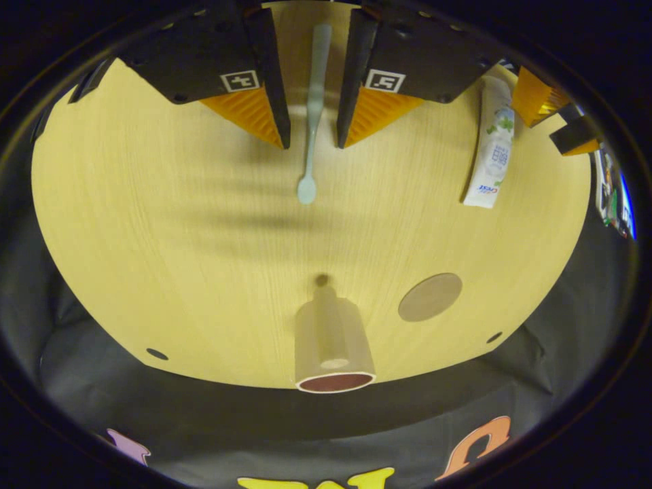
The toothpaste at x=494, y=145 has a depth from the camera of one hundred thirty-eight millimetres.
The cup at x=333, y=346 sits one hundred fifty-four millimetres from the camera.
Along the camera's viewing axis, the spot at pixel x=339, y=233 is one hundred ninety-one millimetres out.
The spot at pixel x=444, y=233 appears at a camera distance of two hundred four millimetres.
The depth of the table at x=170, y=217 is one hundred sixty-four millimetres.
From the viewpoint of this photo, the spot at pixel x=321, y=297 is one hundred ninety-seven millimetres away.
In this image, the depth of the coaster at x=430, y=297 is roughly two hundred sixty-two millimetres.
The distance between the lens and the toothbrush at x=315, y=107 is one hundred twenty-five millimetres.
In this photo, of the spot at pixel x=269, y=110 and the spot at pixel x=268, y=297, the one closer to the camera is the spot at pixel x=269, y=110.
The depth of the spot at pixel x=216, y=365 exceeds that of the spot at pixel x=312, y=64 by two hundred thirty-six millimetres.
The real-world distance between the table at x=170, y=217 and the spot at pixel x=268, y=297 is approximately one hundred thirty-six millimetres.
